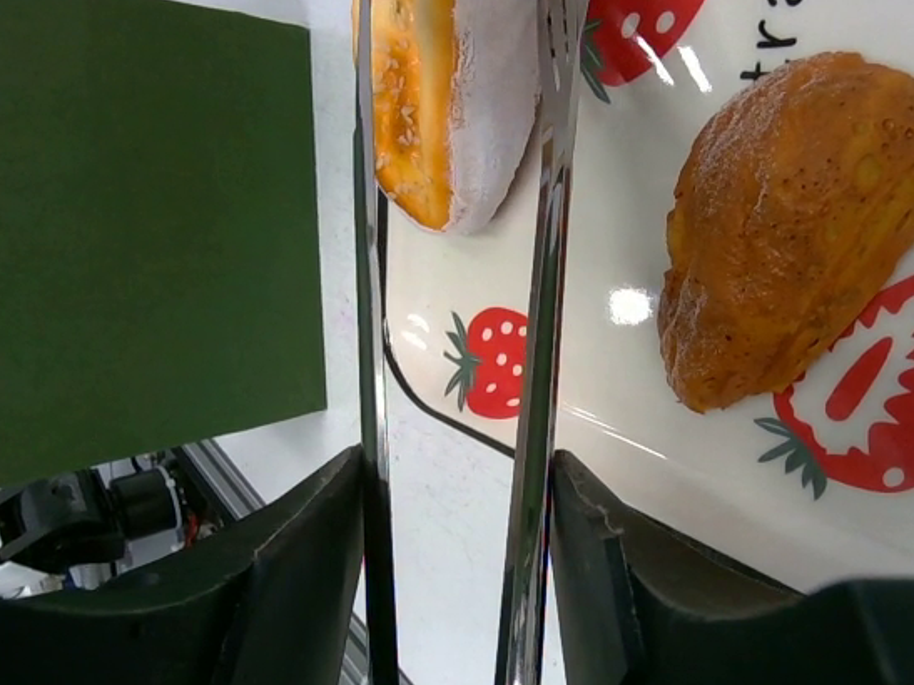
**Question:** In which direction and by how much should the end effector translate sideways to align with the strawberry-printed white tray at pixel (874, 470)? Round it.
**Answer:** Should be 0.11 metres to the right.

